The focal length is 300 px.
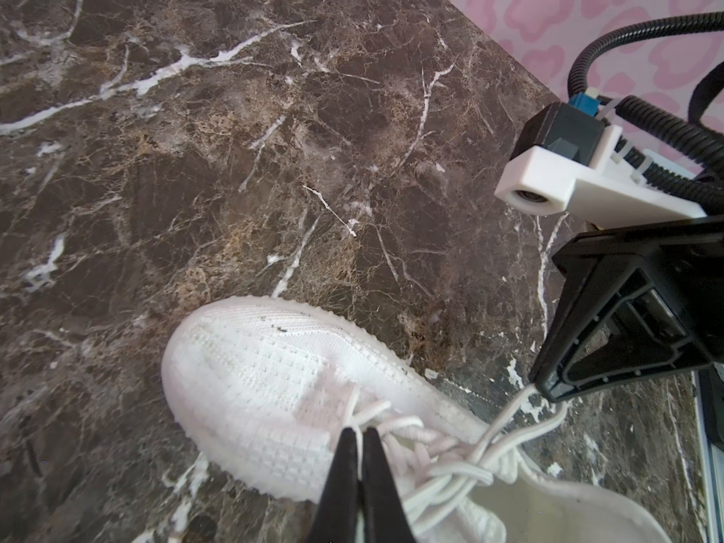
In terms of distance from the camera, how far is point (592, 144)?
160mm

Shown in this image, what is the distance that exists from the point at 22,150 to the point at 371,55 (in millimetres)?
302

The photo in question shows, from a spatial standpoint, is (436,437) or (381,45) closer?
(436,437)

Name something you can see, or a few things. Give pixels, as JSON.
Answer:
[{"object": "laces", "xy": [451, 474]}]

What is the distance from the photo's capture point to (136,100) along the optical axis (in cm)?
21.2

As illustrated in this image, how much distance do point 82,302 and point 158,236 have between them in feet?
0.164

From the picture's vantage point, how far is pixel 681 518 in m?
0.270

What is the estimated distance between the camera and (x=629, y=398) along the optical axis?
296 millimetres

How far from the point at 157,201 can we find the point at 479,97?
0.376 m

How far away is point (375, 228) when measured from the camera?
9.94 inches

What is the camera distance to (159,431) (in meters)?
0.155

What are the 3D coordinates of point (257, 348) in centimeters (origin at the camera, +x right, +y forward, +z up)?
(-5.5, 15.8, -3.7)

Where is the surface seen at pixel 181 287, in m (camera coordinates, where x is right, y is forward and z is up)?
(-0.109, 0.183, -0.009)

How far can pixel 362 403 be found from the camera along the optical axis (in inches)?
6.14

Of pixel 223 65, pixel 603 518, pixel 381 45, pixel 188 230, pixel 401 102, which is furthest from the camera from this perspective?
pixel 381 45

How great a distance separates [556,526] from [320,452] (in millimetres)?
111

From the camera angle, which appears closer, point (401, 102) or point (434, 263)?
point (434, 263)

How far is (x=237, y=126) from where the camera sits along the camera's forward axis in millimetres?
237
